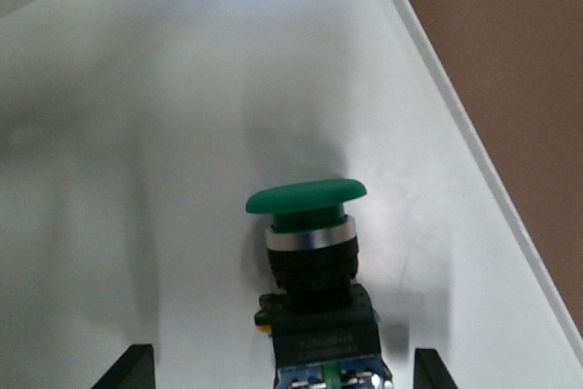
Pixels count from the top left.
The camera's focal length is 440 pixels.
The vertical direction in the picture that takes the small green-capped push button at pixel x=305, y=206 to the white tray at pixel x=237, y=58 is up.
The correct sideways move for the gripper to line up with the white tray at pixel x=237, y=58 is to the left.
